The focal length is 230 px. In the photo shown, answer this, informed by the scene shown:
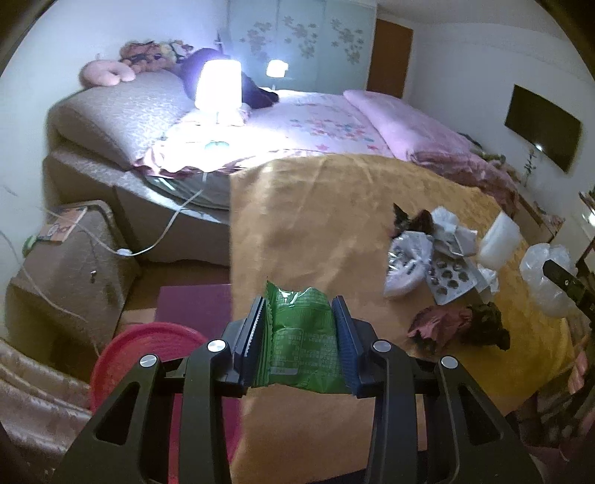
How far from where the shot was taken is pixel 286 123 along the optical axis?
1.061 m

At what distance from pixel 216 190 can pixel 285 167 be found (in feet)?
1.513

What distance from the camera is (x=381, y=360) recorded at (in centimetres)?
7.2

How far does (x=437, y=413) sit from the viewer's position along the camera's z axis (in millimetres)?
50

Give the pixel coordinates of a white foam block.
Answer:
(498, 240)

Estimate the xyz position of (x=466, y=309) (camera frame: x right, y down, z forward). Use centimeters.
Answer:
(17.5, 6.4, 18.5)

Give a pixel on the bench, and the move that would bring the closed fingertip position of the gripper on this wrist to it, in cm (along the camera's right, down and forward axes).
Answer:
(316, 209), offset (2.7, -8.9, 18.6)

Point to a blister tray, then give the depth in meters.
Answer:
[452, 281], 0.224 meters

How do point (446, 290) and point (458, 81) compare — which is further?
point (458, 81)

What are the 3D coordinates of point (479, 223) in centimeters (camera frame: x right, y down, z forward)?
(36.9, -5.0, 35.5)

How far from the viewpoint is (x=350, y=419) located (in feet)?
0.462

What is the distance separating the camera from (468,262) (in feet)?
0.773

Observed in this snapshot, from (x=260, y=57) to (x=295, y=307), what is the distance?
3781 millimetres

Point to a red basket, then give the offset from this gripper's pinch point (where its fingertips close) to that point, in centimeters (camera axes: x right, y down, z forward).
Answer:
(123, 354), offset (-22.7, 10.4, 8.1)

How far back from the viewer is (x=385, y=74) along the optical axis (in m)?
2.756

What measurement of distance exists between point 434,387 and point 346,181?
1.189 ft

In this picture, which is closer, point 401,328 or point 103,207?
point 401,328

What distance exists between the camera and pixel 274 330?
10.4cm

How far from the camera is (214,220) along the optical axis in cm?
78.0

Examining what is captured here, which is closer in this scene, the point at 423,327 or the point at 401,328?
the point at 423,327

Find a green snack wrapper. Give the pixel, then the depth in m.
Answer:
(301, 346), 0.097 m

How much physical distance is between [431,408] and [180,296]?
517 millimetres
